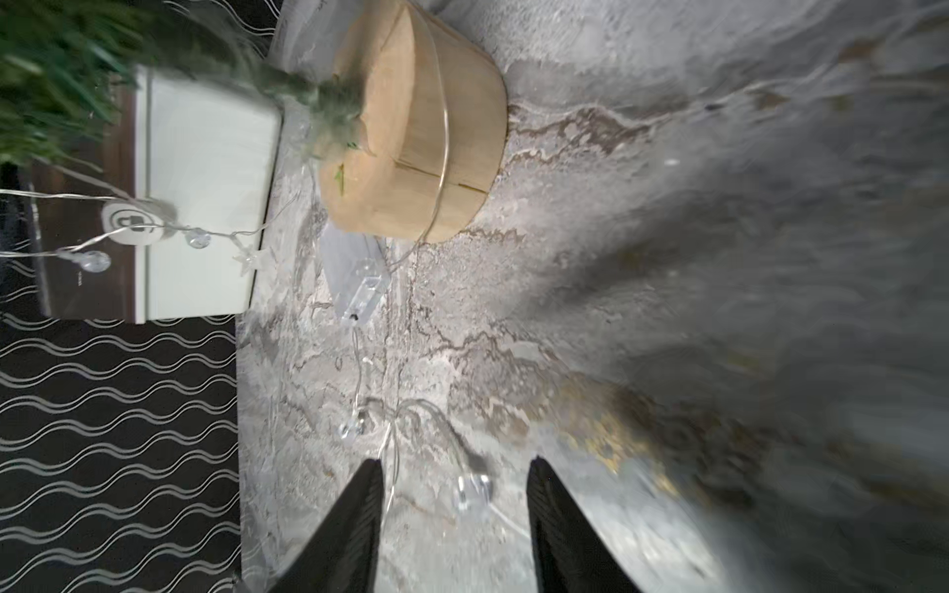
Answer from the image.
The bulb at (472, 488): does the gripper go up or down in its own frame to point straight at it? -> Down
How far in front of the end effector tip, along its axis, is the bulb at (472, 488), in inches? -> Roughly 1.6 in
